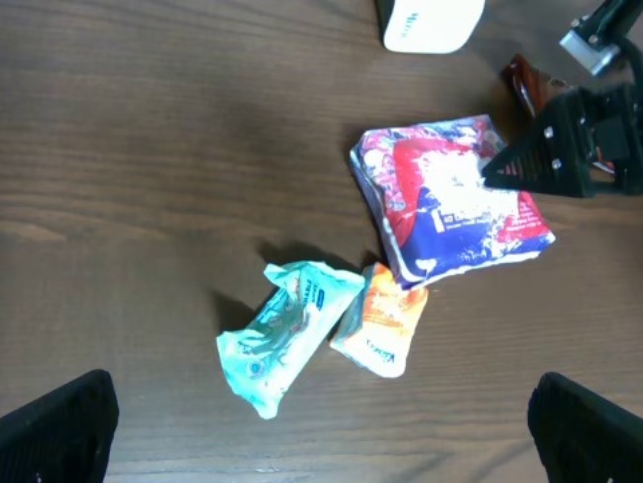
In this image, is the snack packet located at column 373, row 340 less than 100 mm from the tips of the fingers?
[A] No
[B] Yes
[A]
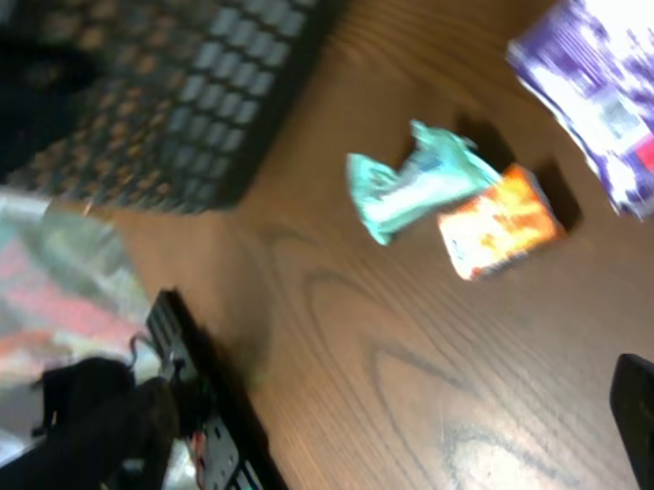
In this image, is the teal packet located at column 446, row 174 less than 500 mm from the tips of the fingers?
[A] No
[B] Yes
[B]
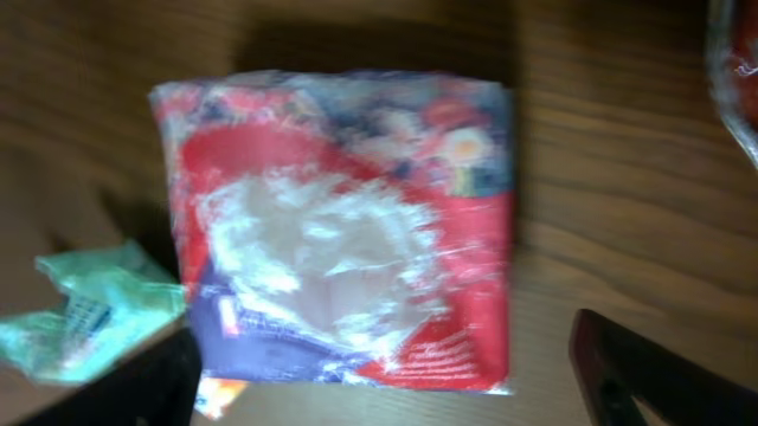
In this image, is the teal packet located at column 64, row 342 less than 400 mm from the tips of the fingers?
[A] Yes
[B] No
[A]
